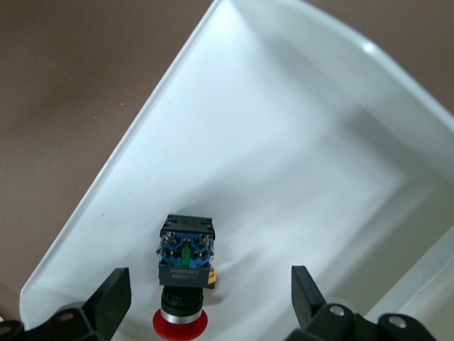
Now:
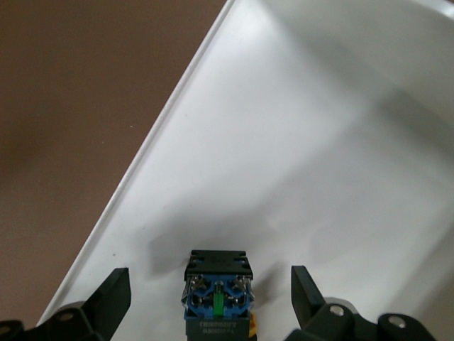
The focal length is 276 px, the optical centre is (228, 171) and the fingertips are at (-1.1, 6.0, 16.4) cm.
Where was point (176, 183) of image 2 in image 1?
[157, 159]
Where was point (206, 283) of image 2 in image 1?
[177, 239]
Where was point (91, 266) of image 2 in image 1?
[83, 222]
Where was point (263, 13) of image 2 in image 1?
[240, 22]
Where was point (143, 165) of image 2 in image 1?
[131, 141]
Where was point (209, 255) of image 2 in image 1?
[181, 219]
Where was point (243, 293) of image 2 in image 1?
[206, 249]
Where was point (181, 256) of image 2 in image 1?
[159, 217]
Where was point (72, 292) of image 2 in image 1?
[65, 245]
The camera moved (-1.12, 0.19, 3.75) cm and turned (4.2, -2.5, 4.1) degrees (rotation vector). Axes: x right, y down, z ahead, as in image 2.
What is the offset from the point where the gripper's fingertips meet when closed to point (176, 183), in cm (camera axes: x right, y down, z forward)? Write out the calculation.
Match in image 1: (157, 159)
Lens distortion: small
Corrected for the turn = (157, 159) rotated by (-4.2, 2.5, -4.1) degrees = (170, 184)
Shift in x = 170 - 176 = -6 px, too small to triangulate
Depth by eye ≈ 16.6 cm
Right of the camera = (x - centre x) * depth / focal length = (176 - 228) * 16.6 / 276 = -3.1 cm
Down from the camera = (y - centre y) * depth / focal length = (183 - 171) * 16.6 / 276 = 0.7 cm
From the fingertips = (right, down, depth) - fingertips = (-3.1, 0.7, 16.6) - (-1.1, 6.0, 16.4) = (-2.0, -5.3, 0.2) cm
If I closed now, would that point be between the fingertips? no
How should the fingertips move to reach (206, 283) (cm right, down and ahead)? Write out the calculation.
Match in image 1: (177, 239)
Lens distortion: small
Corrected for the turn = (177, 239) rotated by (-4.2, 2.5, -4.1) degrees = (194, 263)
Shift in y = 263 - 283 = -20 px
Pixels from centre = 263 - 171 = 92 px
Depth = (focal length * move down - pixels from centre * move ahead) / shift = (276 * 0.19 - 92 * 3.75) / (-20) = (52.44 - 345) / (-20) = -292.56 / (-20) = 14.6 cm
Right of the camera = (x - centre x) * depth / focal length = (206 - 228) * 14.6 / 276 = -1.2 cm
Down from the camera = (y - centre y) * depth / focal length = (283 - 171) * 14.6 / 276 = 5.9 cm
From the fingertips = (right, down, depth) - fingertips = (-1.2, 5.9, 14.6) - (-1.1, 6.0, 16.4) = (-0.1, -0.1, -1.8) cm
If I closed now, would that point be between the fingertips? yes
